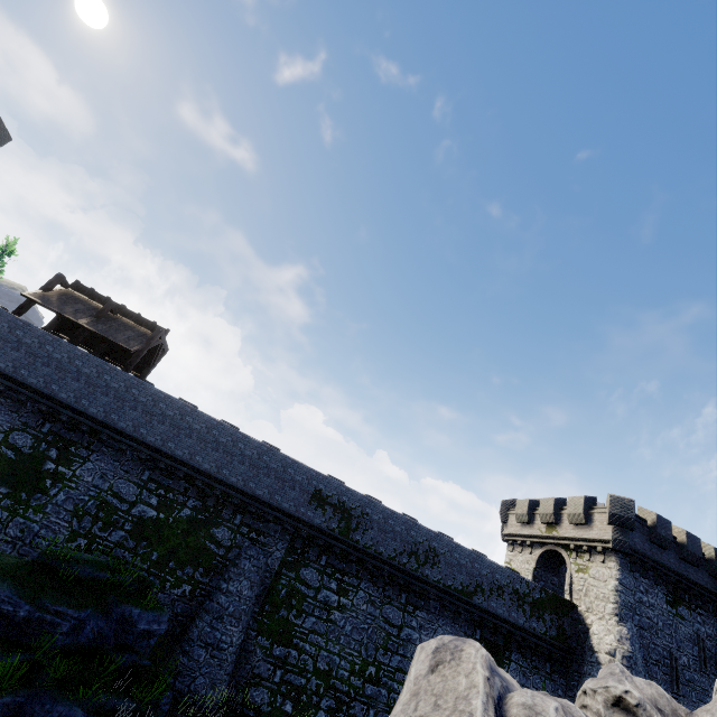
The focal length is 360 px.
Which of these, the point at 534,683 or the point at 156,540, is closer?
the point at 156,540

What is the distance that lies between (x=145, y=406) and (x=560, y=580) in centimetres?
3294

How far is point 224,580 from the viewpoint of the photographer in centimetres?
1670

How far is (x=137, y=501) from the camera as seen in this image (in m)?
17.1

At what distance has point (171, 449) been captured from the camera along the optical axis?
17984 millimetres

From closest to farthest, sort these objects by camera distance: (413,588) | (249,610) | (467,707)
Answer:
(467,707), (249,610), (413,588)

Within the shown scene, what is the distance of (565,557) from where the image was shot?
2492 cm

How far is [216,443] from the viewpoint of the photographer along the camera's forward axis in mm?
18812

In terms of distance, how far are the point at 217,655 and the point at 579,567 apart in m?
22.4

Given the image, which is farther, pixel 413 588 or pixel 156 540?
pixel 413 588

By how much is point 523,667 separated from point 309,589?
1346cm

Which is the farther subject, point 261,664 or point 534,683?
point 534,683

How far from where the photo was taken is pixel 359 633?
18234 millimetres

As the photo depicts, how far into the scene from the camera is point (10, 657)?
9.53m

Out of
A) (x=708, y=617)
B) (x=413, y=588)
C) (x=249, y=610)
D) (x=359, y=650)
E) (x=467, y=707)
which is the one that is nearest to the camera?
(x=467, y=707)

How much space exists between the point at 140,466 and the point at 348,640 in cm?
1352

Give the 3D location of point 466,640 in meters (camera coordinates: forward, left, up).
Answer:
(2.50, -0.75, -1.96)

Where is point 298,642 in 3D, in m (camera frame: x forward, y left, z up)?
(17.20, 2.88, -13.63)

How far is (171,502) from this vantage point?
57.6 ft

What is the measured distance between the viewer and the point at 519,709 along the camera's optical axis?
192 cm

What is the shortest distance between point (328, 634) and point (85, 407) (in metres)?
16.3

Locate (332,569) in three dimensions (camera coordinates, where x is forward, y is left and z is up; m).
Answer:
(18.91, 1.39, -11.14)

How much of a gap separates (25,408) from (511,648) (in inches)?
1124
